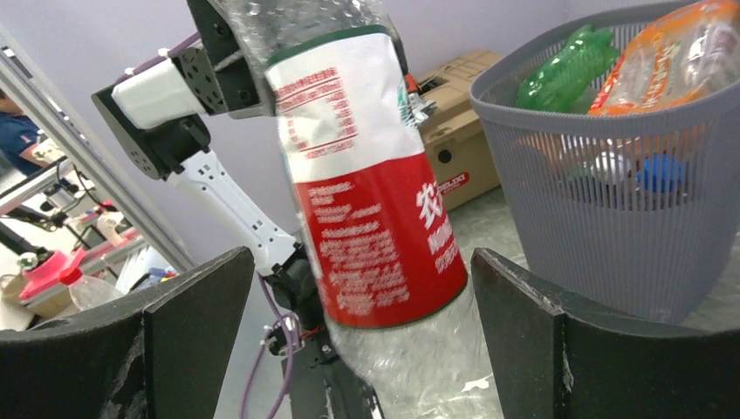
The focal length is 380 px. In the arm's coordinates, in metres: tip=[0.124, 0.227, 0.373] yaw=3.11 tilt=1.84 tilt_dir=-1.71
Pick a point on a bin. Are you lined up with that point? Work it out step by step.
Bin: pixel (627, 230)
Going straight down, the gripper lands at: (362, 255)
Gap right in the image ≈ 0.183 m
Gap up in the image ≈ 0.172 m
Image right, in the arm's axes = (cos(yaw), sin(yaw)) = (cos(3.11), sin(3.11)) = (-1.000, 0.032)
Image up, in the arm's axes = (-sin(yaw), cos(yaw)) = (-0.032, -1.000)
Move = gap right × image right + gap up × image up = 0.183 × (-1.000, 0.032) + 0.172 × (-0.032, -1.000) = (-0.189, -0.166) m
New position = tip + move = (0.124, 0.227) + (-0.189, -0.166) = (-0.065, 0.061) m
Distance to move = √((-0.189)² + (-0.166)²) = 0.252 m
Lined up (within 0.02 m)? 0.252 ≥ 0.02, so no
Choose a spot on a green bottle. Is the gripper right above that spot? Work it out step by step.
Green bottle: pixel (556, 85)
Going straight down, the gripper lands at: (362, 255)
Gap right in the image ≈ 0.192 m
Gap up in the image ≈ 0.338 m
Image right, in the arm's axes = (cos(yaw), sin(yaw)) = (cos(3.11), sin(3.11)) = (-1.000, 0.032)
Image up, in the arm's axes = (-sin(yaw), cos(yaw)) = (-0.032, -1.000)
Move = gap right × image right + gap up × image up = 0.192 × (-1.000, 0.032) + 0.338 × (-0.032, -1.000) = (-0.203, -0.332) m
New position = tip + move = (0.124, 0.227) + (-0.203, -0.332) = (-0.079, -0.105) m
Distance to move = √((-0.203)² + (-0.332)²) = 0.389 m
Lined up (within 0.02 m)? 0.389 ≥ 0.02, so no
